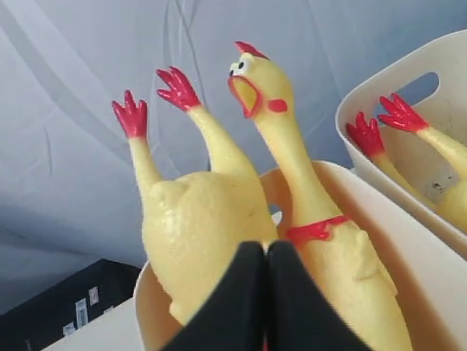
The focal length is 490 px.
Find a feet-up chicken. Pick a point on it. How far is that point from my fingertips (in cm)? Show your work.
Where the fingertips would meet: pixel (268, 276), depth ≈ 12.0 cm
Feet-up chicken: pixel (206, 221), depth ≈ 29.2 cm
Ahead = object depth - fingertip depth = 29.2 - 12.0 = 17.2 cm
Right of the fingertips ≈ -3.5 cm
Down from the fingertips ≈ 1.4 cm
Straight-line distance = √(ahead² + right² + down²) = √(17.2² + (-3.5)² + 1.4²) = 17.6 cm
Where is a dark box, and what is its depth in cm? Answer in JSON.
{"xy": [35, 328], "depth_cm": 84.2}
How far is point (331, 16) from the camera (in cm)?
59.4
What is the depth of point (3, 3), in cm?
47.3
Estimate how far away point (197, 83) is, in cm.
58.5
